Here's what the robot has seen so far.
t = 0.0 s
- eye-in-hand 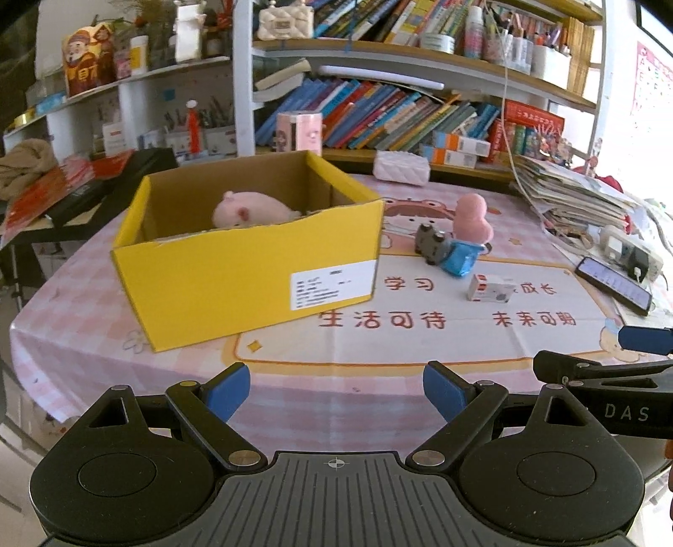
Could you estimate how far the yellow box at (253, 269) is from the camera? about 25.6 centimetres
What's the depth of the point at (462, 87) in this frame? about 69.6 centimetres
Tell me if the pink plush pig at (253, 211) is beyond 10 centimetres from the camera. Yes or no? yes
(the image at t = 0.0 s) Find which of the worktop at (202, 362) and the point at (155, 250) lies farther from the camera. the worktop at (202, 362)
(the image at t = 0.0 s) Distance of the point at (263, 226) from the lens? about 23.7 centimetres
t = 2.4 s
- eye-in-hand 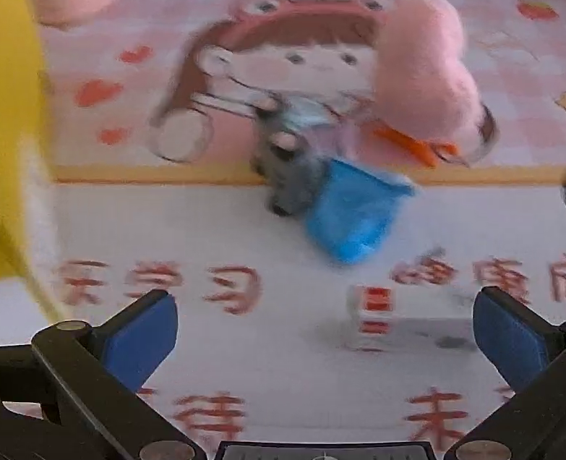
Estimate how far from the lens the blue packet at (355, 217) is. about 22.7 centimetres
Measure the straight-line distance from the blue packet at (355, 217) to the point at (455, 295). about 5.6 centimetres
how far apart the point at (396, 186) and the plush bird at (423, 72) about 7.0 centimetres
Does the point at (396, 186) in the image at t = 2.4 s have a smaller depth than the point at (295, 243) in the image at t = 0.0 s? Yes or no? yes
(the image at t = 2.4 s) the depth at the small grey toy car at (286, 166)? about 23.7 centimetres
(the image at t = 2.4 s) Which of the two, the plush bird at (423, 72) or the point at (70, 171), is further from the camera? the point at (70, 171)
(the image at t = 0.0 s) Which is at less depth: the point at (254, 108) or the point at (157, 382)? the point at (157, 382)
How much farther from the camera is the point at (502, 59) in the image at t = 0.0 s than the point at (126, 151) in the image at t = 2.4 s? 19.8 centimetres
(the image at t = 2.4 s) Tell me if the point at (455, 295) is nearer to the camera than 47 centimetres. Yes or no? yes
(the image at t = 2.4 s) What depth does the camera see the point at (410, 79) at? about 25.0 centimetres
